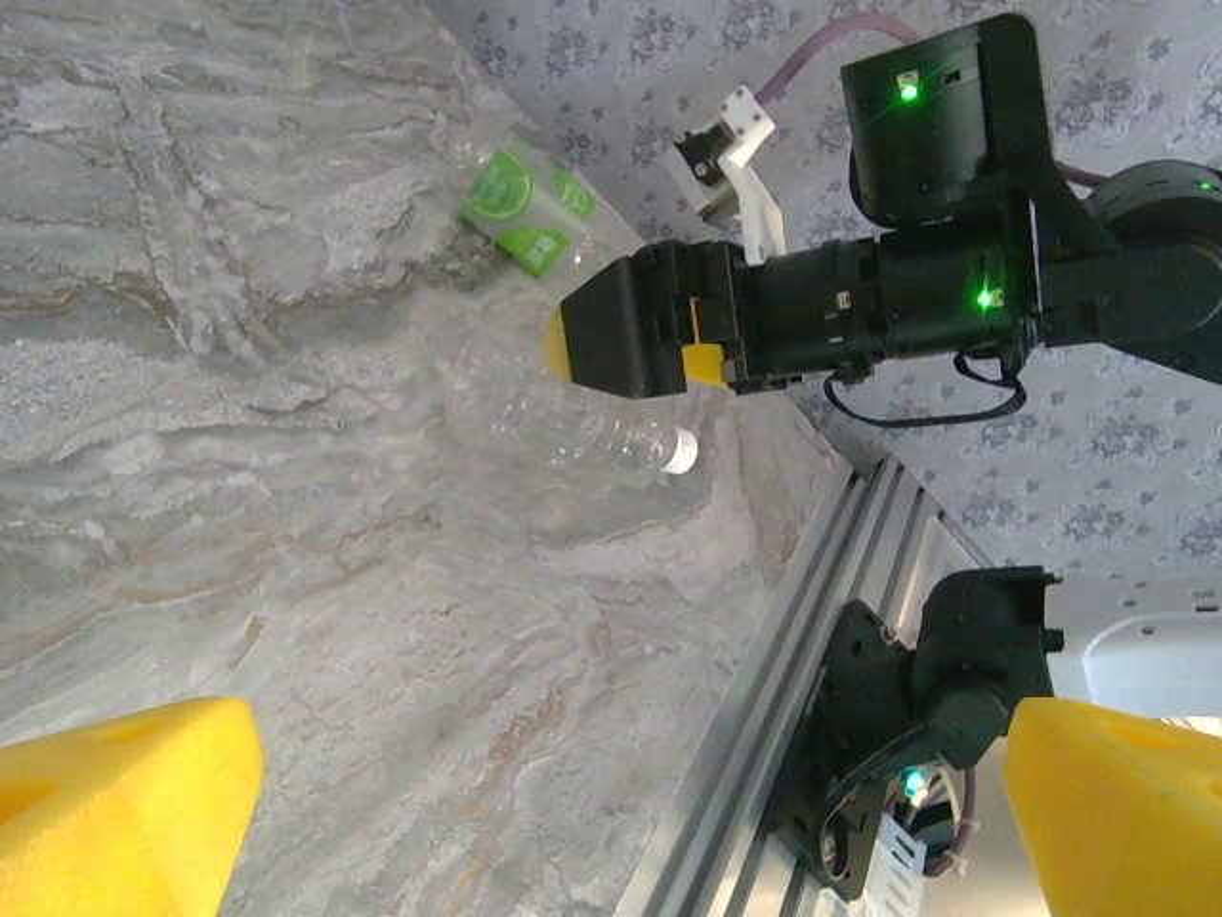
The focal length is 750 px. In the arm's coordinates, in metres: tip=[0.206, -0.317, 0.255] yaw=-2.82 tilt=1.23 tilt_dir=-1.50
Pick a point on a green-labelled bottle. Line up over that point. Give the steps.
Green-labelled bottle: at (520, 201)
Going straight down, the gripper lands: below the picture
Error right in the picture ≈ 0.037 m
Error up in the picture ≈ 0.410 m
Picture right, in the arm's axes = (cos(yaw), sin(yaw)) = (cos(-2.82), sin(-2.82)) = (-0.949, -0.316)
Picture up, in the arm's axes = (-sin(yaw), cos(yaw)) = (0.316, -0.949)
Move = error right · picture right + error up · picture up = 0.037 · (-0.949, -0.316) + 0.410 · (0.316, -0.949) = (0.094, -0.401) m
Target = tip + move = (0.206, -0.317) + (0.094, -0.401) = (0.300, -0.718) m
Distance to move = √(0.094² + (-0.401)²) = 0.412 m
Lined up already (within 0.02 m)? 0.412 ≥ 0.02, so no
